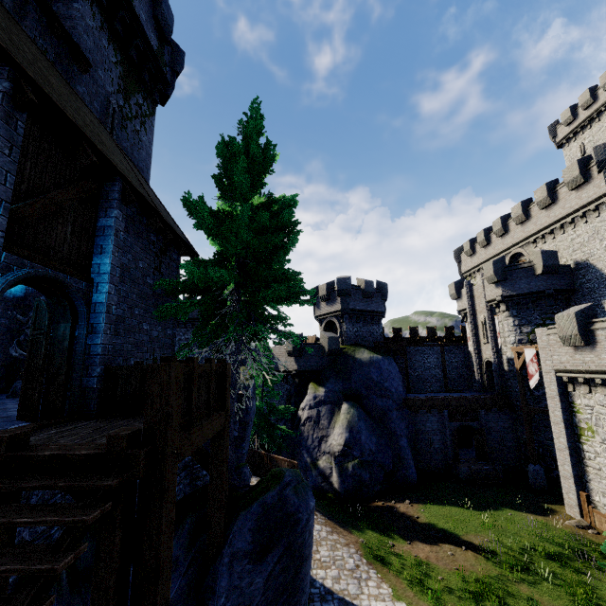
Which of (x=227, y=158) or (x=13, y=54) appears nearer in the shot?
(x=13, y=54)

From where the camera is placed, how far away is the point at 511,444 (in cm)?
2502

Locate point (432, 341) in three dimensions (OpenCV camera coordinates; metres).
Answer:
(14.76, 4.38, 34.59)

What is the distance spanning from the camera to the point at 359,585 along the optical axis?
40.8ft

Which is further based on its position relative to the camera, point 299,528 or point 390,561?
point 390,561

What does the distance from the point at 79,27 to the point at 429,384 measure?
119ft

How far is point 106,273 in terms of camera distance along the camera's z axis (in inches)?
287

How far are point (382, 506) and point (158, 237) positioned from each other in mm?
20249

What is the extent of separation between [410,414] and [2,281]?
1046 inches

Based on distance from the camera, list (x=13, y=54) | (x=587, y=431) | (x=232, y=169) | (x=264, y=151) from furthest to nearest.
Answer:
(x=587, y=431), (x=264, y=151), (x=232, y=169), (x=13, y=54)

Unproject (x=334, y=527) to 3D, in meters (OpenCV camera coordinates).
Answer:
(1.68, 11.93, 16.08)

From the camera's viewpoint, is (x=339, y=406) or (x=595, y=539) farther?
(x=339, y=406)

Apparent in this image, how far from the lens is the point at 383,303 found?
3262 cm

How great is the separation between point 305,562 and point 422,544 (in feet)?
36.0

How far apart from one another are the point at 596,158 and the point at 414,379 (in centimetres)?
2332

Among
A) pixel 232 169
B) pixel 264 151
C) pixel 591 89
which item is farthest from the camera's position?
pixel 591 89

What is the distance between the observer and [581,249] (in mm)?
23469

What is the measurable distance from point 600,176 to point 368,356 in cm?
2140

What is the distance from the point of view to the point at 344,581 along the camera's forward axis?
496 inches

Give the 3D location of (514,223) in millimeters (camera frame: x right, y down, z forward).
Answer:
(21095, -7881, 30203)

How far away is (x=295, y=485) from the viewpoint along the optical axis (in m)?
8.05

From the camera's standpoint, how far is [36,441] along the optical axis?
14.9ft

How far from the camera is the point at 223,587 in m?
5.99
